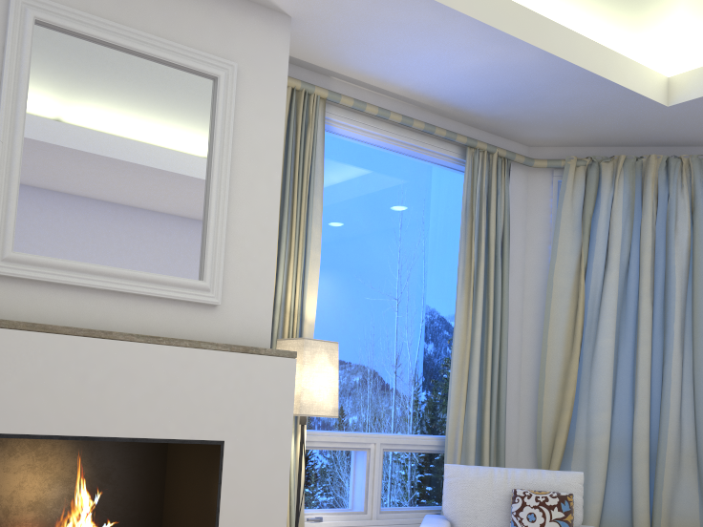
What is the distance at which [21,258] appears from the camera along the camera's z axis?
8.98 feet

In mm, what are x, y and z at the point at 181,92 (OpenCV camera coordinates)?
(-627, -630, 3193)

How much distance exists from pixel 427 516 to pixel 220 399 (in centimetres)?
133

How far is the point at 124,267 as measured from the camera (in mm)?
2971

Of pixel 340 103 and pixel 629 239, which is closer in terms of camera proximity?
pixel 340 103

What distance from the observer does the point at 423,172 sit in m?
4.54

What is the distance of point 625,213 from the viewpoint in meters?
4.68

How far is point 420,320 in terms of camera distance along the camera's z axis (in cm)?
441

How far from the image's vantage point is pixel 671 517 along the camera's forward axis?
4333 millimetres

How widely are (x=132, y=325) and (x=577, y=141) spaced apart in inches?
114

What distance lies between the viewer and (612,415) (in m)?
4.52

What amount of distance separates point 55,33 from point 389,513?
2589mm

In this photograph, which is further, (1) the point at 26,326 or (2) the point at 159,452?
(2) the point at 159,452

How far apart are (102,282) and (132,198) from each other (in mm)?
327

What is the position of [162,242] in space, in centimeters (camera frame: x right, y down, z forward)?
(-68, -7, 307)

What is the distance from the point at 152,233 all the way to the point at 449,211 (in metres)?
2.01

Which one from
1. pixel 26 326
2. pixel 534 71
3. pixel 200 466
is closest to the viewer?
pixel 26 326

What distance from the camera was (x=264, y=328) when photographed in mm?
3294

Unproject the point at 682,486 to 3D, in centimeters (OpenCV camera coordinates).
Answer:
(175, 117, 438)

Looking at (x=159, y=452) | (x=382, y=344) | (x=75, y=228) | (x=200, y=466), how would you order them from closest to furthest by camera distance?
(x=75, y=228)
(x=200, y=466)
(x=159, y=452)
(x=382, y=344)

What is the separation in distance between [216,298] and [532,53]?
5.77 ft

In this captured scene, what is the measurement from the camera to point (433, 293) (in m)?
4.49

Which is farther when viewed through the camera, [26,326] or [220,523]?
[220,523]
